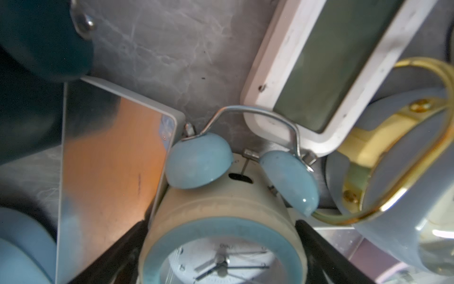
what's the forward distance to the white digital clock at (319,73) from the fingertips along the tool axis
Measure in metres. Number only.
0.014
lateral/vertical alignment correction for the white digital clock at (319,73)
Measure in metres. Number only. Use signs: + is right and down.
0.043, -0.081
Work out how much the end effector should move sideways and vertically to point at the cream alarm clock at (221,221). Measure in metres. Number only. Positive means right and down.
-0.001, -0.033
